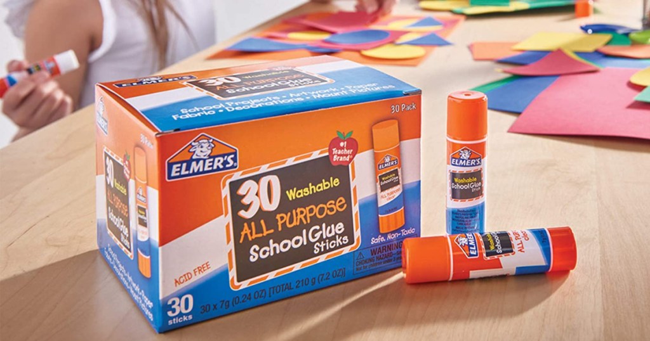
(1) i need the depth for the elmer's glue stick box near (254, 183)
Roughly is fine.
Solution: roughly 0.55 m
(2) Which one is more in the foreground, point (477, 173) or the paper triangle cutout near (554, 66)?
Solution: point (477, 173)
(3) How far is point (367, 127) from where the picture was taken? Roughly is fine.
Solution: roughly 0.57 m
